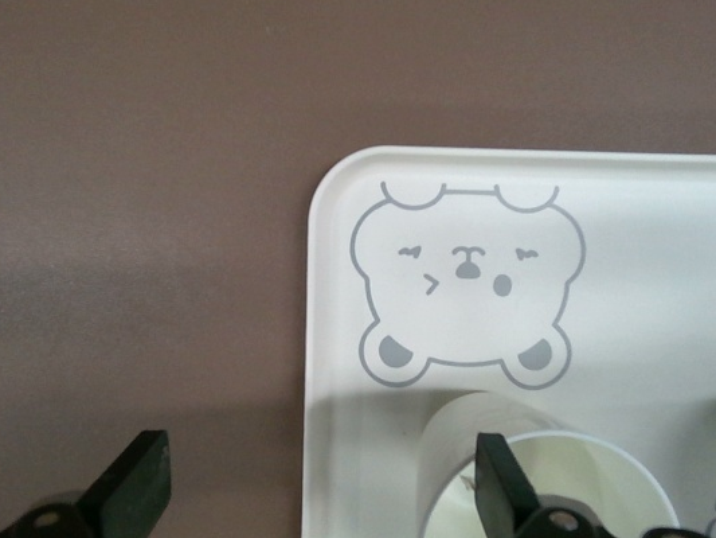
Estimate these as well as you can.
Q: is the tray at (597, 288) down or up from the cup at (572, 467) in the frame
A: up
Q: Which way do you shift the gripper sideways to narrow the gap between it and the cup at (572, 467)?
A: right
Q: Should the robot move its gripper left or right to get away from the tray at (597, 288)?
A: left
